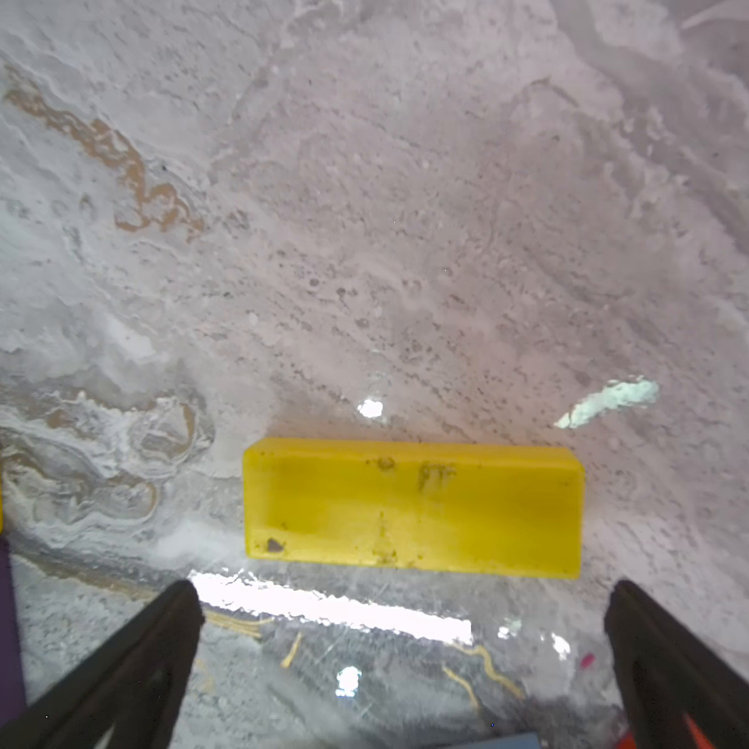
### How long is a straight line from the fingertips to the small yellow block at pixel (414, 507) in millimeters? Format: JSON
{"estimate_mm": 23}

